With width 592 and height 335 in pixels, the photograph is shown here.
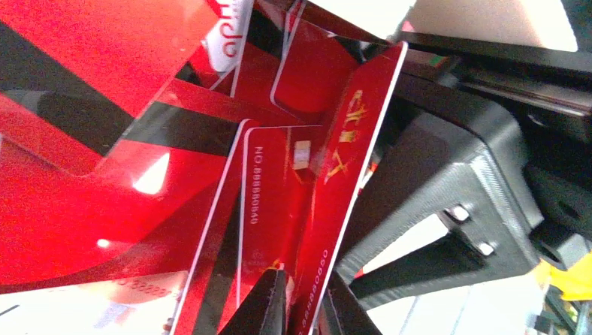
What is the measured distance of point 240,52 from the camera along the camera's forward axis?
104 millimetres

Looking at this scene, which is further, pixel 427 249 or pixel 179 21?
pixel 427 249

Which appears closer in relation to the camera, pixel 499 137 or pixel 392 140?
pixel 499 137

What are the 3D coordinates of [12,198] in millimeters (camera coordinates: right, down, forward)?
(-61, 7, 69)

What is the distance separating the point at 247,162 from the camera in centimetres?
10.8

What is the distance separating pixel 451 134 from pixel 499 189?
0.018 metres

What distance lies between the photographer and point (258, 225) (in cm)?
11.6

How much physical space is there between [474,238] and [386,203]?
2.9 centimetres

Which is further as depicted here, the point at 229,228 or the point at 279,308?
the point at 229,228

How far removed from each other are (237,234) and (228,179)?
0.066 ft

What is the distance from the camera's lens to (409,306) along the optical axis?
22.9 centimetres

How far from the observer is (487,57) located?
0.277 ft

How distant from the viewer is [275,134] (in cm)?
11.5

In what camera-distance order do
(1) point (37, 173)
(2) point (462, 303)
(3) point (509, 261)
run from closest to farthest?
1. (1) point (37, 173)
2. (3) point (509, 261)
3. (2) point (462, 303)

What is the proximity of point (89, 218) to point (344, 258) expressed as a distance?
6.9 cm

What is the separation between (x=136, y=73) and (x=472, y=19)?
3.54 inches

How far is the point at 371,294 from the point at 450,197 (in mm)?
49

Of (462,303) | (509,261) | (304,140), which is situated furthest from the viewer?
(462,303)

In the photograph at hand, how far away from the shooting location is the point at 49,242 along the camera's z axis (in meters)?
0.075

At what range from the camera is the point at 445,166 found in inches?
2.92

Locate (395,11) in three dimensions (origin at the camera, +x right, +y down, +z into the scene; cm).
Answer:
(2.2, -3.5, 7.3)

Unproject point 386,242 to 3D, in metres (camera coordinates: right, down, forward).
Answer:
(0.026, 0.021, 0.092)

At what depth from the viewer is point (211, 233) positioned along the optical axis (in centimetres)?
10.4
